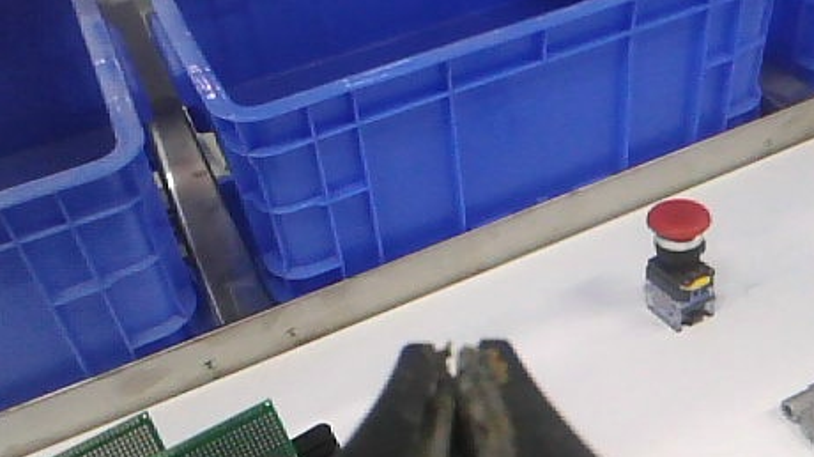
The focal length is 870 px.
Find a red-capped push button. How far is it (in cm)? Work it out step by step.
Location: (676, 222)
Opposite edges: (648, 220), (710, 220)
Span in pixels = 710 - 648 = 62 px
Real span: about 3.6 cm
Distance = focal length * real span / span in pixels = 870 * 3.6 / 62 = 50.5 cm
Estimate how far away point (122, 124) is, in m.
0.504
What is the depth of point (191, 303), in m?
0.577
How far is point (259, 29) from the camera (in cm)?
79.4
